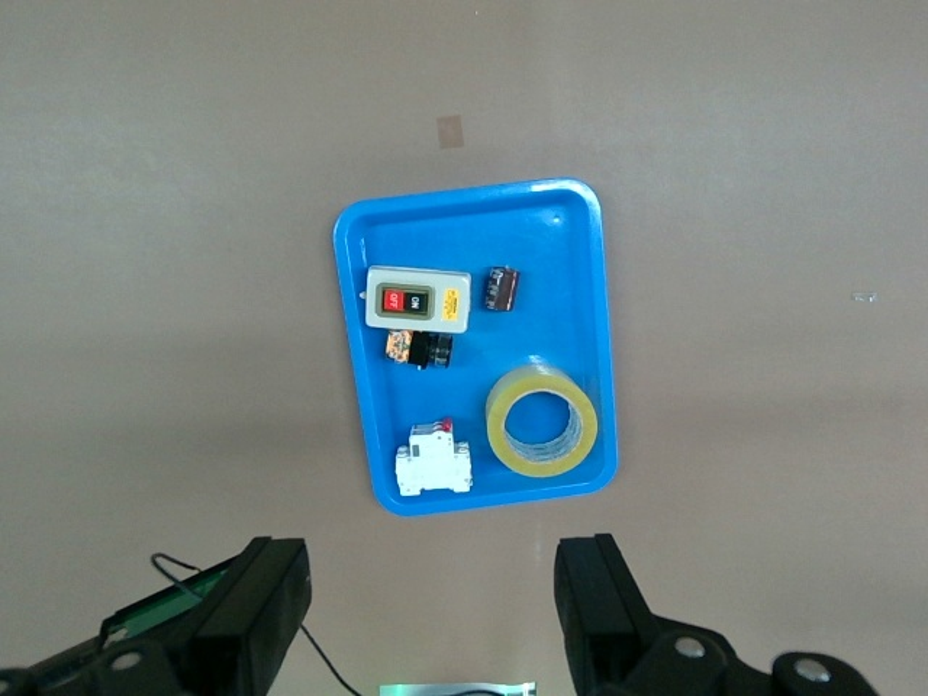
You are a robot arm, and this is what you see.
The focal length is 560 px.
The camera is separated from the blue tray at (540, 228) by 0.58 meters.
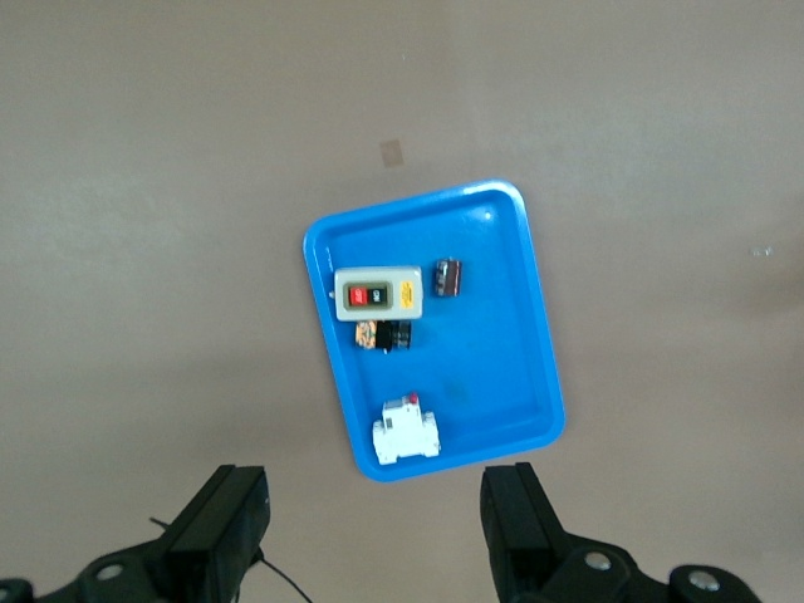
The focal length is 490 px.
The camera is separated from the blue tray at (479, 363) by 0.62 meters.
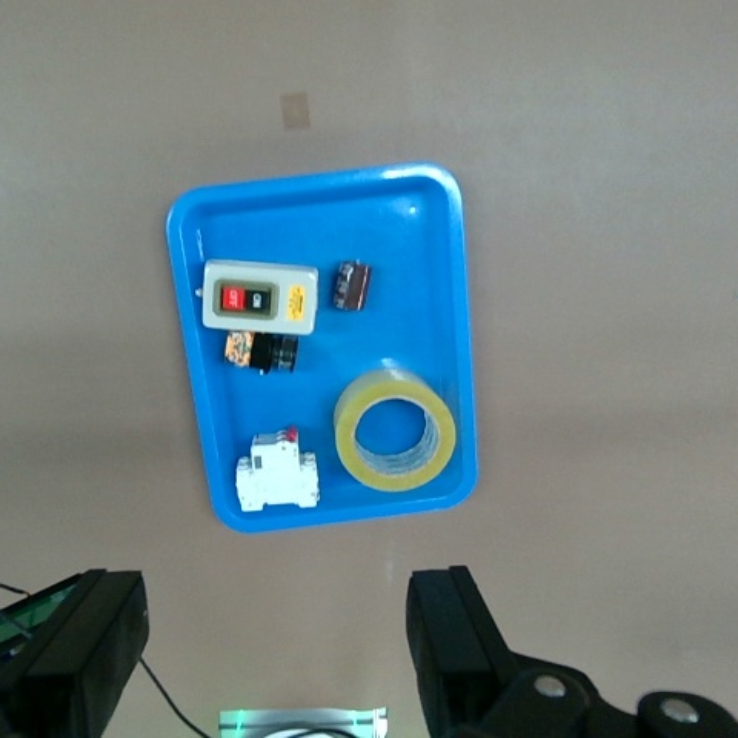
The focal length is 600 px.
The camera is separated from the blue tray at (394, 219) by 0.56 meters.
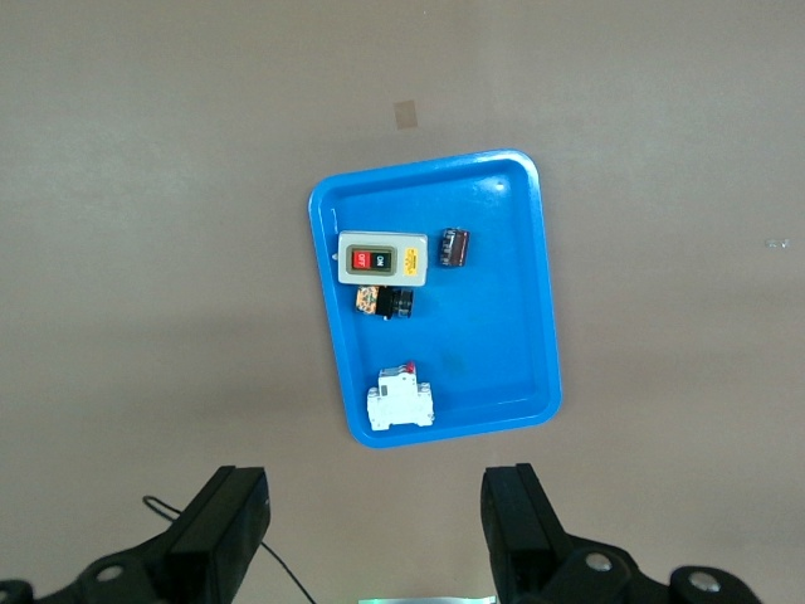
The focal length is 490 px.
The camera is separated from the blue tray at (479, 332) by 0.61 meters.
